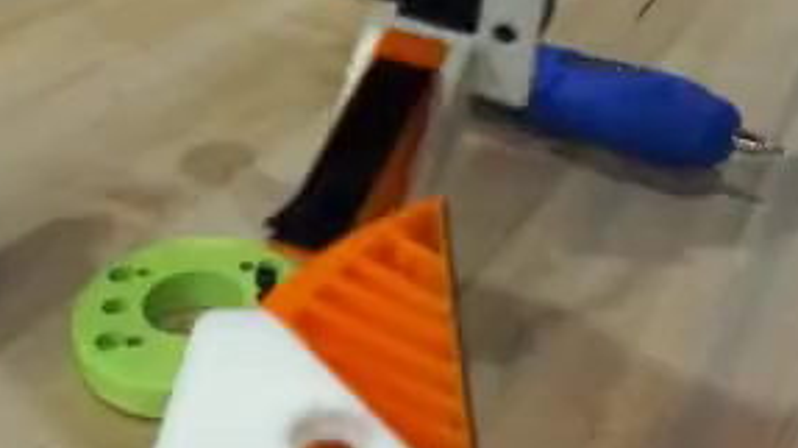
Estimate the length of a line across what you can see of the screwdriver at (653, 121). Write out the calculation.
True size ≈ 4.6 cm
Opposite edges: (643, 162), (665, 73)
Size in pixels = √((665 - 643)² + (162 - 73)²) = 92 px
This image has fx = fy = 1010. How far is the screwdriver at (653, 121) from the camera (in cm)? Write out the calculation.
Distance from the camera = focal length × true size / size in pixels = 1010 × 4.6 / 92 = 50.5 cm
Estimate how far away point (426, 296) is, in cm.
16.9
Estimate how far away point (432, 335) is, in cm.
15.4
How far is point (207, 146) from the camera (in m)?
0.516
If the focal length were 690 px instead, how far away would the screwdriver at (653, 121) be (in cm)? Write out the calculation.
Distance from the camera = focal length × true size / size in pixels = 690 × 4.6 / 92 = 34.5 cm
